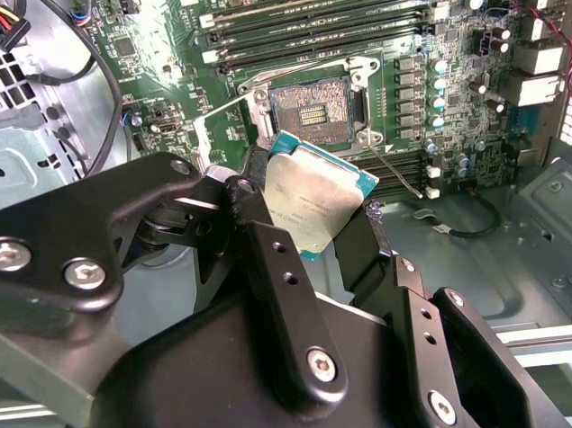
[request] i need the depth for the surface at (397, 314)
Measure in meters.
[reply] 0.093 m
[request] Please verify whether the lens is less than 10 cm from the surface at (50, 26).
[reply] no
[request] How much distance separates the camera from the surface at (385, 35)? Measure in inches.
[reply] 9.4 in
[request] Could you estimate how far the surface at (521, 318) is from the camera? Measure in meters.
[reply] 0.205 m
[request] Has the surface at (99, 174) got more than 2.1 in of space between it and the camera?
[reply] yes
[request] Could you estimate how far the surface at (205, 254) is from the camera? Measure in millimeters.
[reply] 112 mm
